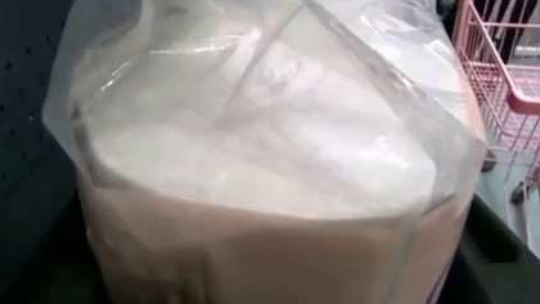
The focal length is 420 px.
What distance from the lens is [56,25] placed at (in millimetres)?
382

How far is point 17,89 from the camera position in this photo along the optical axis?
0.342 metres

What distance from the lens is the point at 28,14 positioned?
1.155ft

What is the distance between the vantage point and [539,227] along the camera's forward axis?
1406 mm

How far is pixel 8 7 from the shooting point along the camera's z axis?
0.331 metres

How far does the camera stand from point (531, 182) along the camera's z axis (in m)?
1.520
